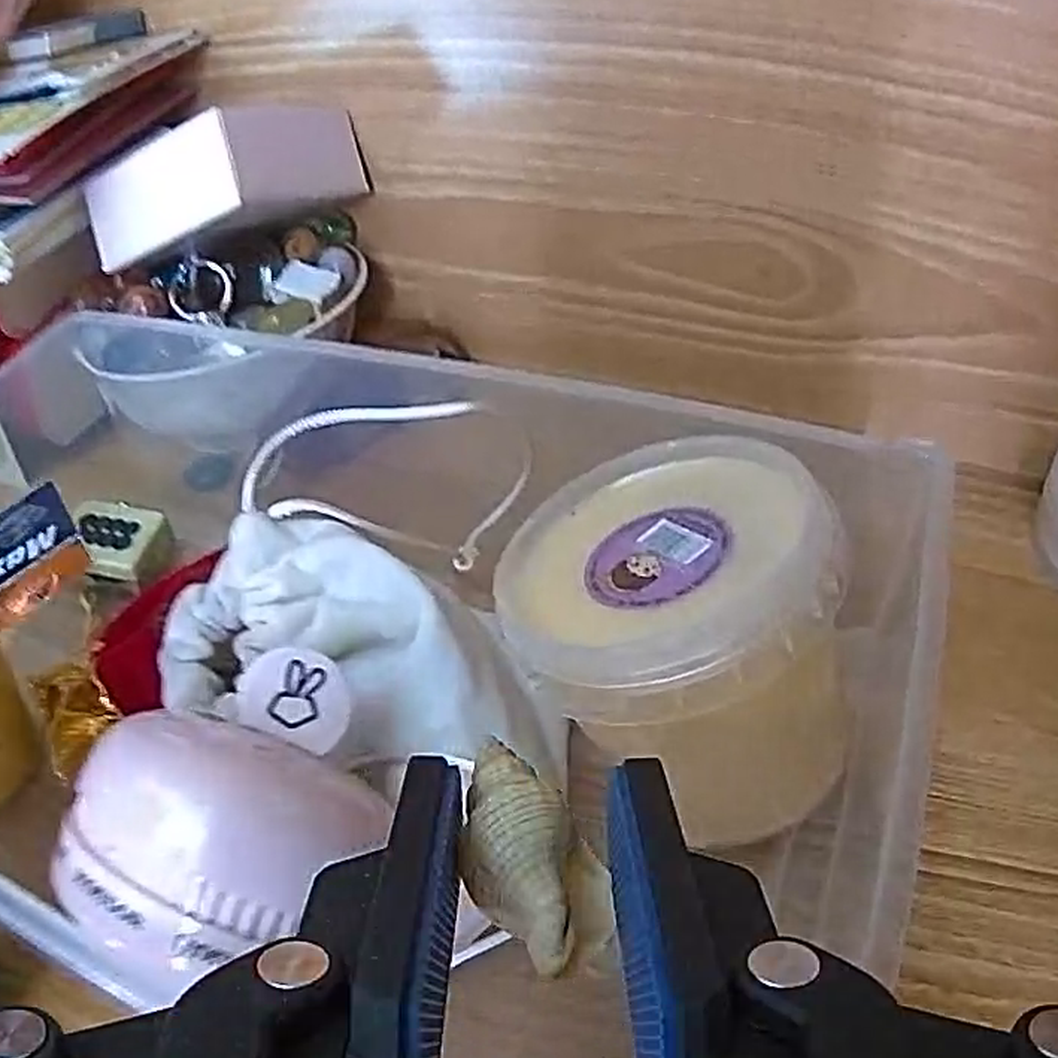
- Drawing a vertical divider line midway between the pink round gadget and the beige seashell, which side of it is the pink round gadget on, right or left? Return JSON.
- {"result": "left"}
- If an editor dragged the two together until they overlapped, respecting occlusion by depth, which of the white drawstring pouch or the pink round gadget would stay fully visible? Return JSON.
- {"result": "the pink round gadget"}
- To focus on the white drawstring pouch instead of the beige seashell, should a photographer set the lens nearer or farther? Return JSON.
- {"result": "farther"}
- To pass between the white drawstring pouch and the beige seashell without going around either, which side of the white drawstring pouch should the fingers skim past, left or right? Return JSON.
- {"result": "right"}
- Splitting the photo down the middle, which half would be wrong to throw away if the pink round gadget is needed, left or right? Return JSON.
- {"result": "left"}
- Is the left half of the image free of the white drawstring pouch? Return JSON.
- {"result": "no"}
